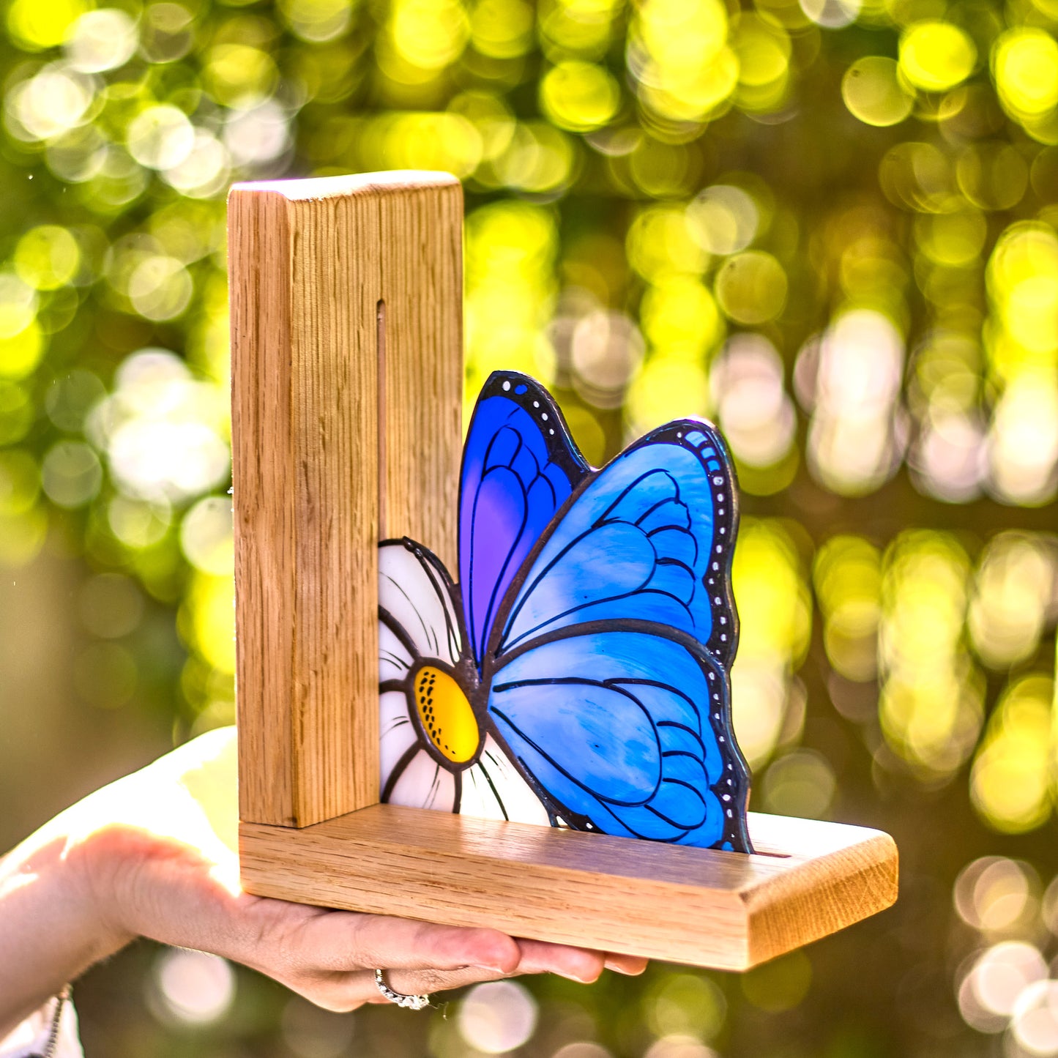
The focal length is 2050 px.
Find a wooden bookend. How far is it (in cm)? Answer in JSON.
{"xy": [318, 611], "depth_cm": 59.2}
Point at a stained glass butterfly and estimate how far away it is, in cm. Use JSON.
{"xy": [570, 634], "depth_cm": 58.0}
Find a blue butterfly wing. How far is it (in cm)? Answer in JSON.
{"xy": [508, 492], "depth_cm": 59.5}
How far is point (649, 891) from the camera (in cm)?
53.3
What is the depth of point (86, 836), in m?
0.672
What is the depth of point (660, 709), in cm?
56.5
